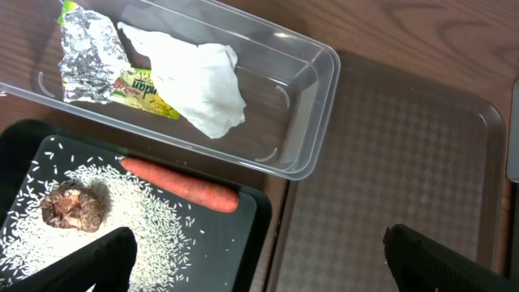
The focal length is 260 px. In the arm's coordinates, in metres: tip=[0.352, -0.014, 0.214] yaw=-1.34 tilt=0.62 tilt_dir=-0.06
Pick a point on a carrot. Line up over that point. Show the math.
Carrot: pixel (208, 194)
Spot straight below the gripper: (224, 200)
Error right in the image ≈ -0.018 m
Error up in the image ≈ 0.007 m
Image right, in the arm's axes = (cos(yaw), sin(yaw)) = (cos(-1.34), sin(-1.34)) = (0.229, -0.973)
Image up, in the arm's axes = (-sin(yaw), cos(yaw)) = (0.973, 0.229)
Move = error right * image right + error up * image up = -0.018 * (0.229, -0.973) + 0.007 * (0.973, 0.229) = (0.003, 0.019) m
New position = tip + move = (0.352, -0.014) + (0.003, 0.019) = (0.355, 0.005) m
Length of the move = sqrt(0.003^2 + 0.019^2) = 0.019 m
Already lined up (within 0.02 m)? 0.019 < 0.02, so yes
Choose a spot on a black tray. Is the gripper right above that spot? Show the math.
Black tray: pixel (231, 240)
Spot straight below the gripper: (224, 200)
Error right in the image ≈ 0.010 m
Error up in the image ≈ -0.048 m
Image right, in the arm's axes = (cos(yaw), sin(yaw)) = (cos(-1.34), sin(-1.34)) = (0.229, -0.973)
Image up, in the arm's axes = (-sin(yaw), cos(yaw)) = (0.973, 0.229)
Move = error right * image right + error up * image up = 0.010 * (0.229, -0.973) + (-0.048) * (0.973, 0.229) = (-0.044, -0.021) m
New position = tip + move = (0.352, -0.014) + (-0.044, -0.021) = (0.308, -0.035) m
Length of the move = sqrt((-0.044)^2 + (-0.021)^2) = 0.049 m
Lined up (within 0.02 m)? 0.049 >= 0.02, so no
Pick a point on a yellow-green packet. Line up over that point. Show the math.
Yellow-green packet: pixel (134, 92)
Spot straight below the gripper: (224, 200)
Error right in the image ≈ -0.102 m
Error up in the image ≈ 0.116 m
Image right, in the arm's axes = (cos(yaw), sin(yaw)) = (cos(-1.34), sin(-1.34)) = (0.229, -0.973)
Image up, in the arm's axes = (-sin(yaw), cos(yaw)) = (0.973, 0.229)
Move = error right * image right + error up * image up = -0.102 * (0.229, -0.973) + 0.116 * (0.973, 0.229) = (0.090, 0.126) m
New position = tip + move = (0.352, -0.014) + (0.090, 0.126) = (0.442, 0.112) m
Length of the move = sqrt(0.090^2 + 0.126^2) = 0.155 m
Already lined up (within 0.02 m)? 0.155 >= 0.02, so no
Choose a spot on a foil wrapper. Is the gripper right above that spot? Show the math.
Foil wrapper: pixel (94, 63)
Spot straight below the gripper: (224, 200)
Error right in the image ≈ -0.144 m
Error up in the image ≈ 0.145 m
Image right, in the arm's axes = (cos(yaw), sin(yaw)) = (cos(-1.34), sin(-1.34)) = (0.229, -0.973)
Image up, in the arm's axes = (-sin(yaw), cos(yaw)) = (0.973, 0.229)
Move = error right * image right + error up * image up = -0.144 * (0.229, -0.973) + 0.145 * (0.973, 0.229) = (0.108, 0.173) m
New position = tip + move = (0.352, -0.014) + (0.108, 0.173) = (0.460, 0.159) m
Length of the move = sqrt(0.108^2 + 0.173^2) = 0.204 m
Lined up (within 0.02 m)? 0.204 >= 0.02, so no
